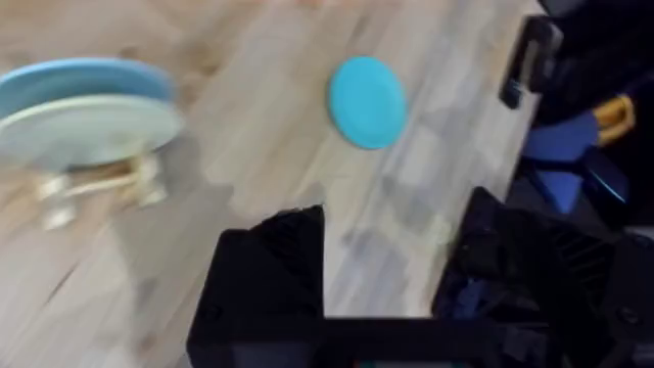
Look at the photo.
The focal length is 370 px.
Estimate depth: the spot at (x=252, y=79). Answer in centimetres.
39.2 centimetres.
For this image, is the camera closer to the spot at (x=140, y=345) or not, when compared with the spot at (x=427, y=342)?
No.
Give the depth of the spot at (x=30, y=59) relative to the camera. Answer in centimetres.
29.9 centimetres.
Which is closest to the camera between the spot at (x=76, y=322) and the spot at (x=433, y=190)?
The spot at (x=76, y=322).
Please report the distance between the lens and the spot at (x=408, y=50). Answer in centimetres.
50.8 centimetres.
Not the pixel distance, the real one: how far is the spot at (x=252, y=79) from the spot at (x=76, y=322) in centimetres?
27.1 centimetres.
What's the distance between the spot at (x=433, y=190) and the spot at (x=30, y=59) in centimetres?
45.2 centimetres.
